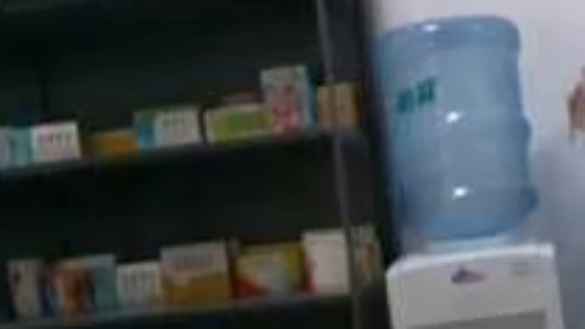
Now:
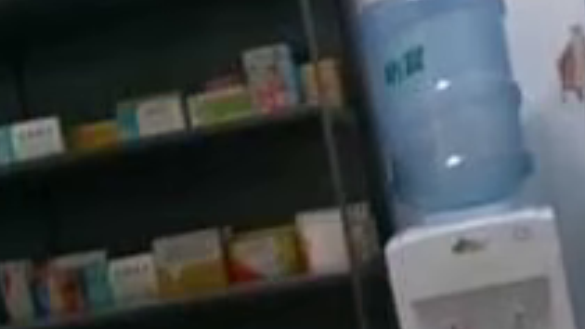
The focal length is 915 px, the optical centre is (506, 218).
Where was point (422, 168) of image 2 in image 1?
[428, 197]
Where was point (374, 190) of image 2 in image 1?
[380, 215]
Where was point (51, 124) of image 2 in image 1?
[70, 129]
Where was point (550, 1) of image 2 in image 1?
[563, 41]
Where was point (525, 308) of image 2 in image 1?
out of view
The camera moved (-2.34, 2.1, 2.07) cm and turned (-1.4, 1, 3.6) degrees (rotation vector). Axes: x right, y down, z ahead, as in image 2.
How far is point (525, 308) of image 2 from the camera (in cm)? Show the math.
Same point in image 1: out of view, so can't triangulate
Depth ≈ 158.2 cm
